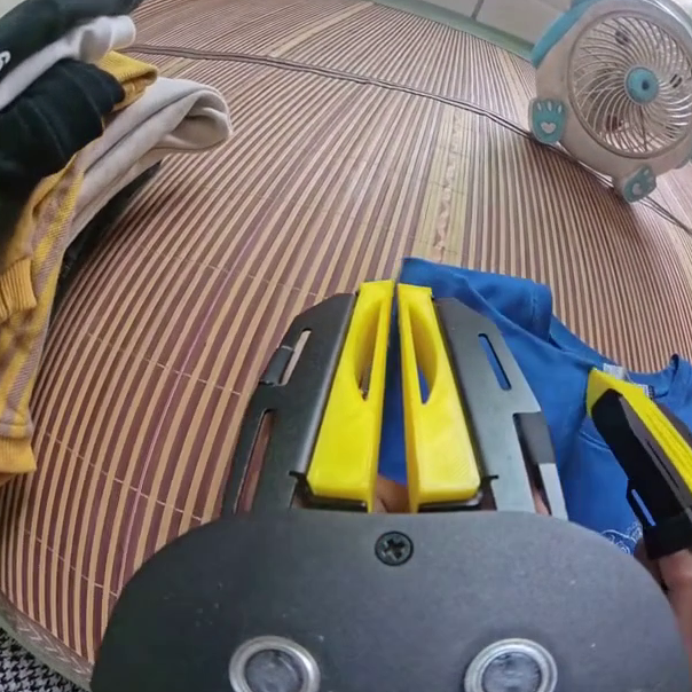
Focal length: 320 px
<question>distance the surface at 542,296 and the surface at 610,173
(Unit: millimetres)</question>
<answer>383 mm</answer>
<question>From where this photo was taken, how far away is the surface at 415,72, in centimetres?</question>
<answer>44 cm</answer>
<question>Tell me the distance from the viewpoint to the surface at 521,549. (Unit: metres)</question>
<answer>0.05 m</answer>
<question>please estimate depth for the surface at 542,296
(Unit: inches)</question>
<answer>9 in</answer>
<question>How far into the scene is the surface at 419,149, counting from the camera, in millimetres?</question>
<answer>323 mm</answer>
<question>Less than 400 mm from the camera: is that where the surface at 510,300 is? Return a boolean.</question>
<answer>True</answer>
